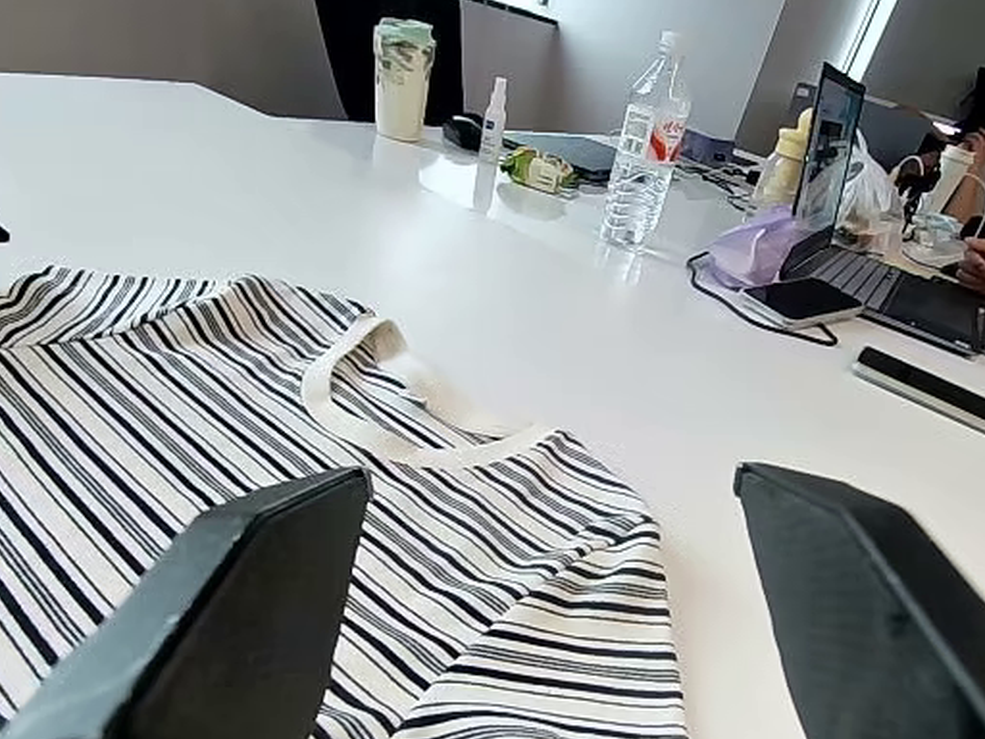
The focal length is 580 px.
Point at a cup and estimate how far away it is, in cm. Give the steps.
Location: (404, 79)
Opposite edges: (376, 79), (428, 79)
Apparent size = 428 - 376 = 52 px
Real size ≈ 7.8 cm
Depth = focal length × real size / apparent size = 580 × 7.8 / 52 = 87.0 cm
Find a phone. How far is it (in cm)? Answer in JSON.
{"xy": [939, 397], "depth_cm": 55.9}
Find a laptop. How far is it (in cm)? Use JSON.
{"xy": [824, 141], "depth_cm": 82.0}
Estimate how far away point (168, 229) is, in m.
0.502
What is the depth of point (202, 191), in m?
0.587
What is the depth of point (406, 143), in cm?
92.7
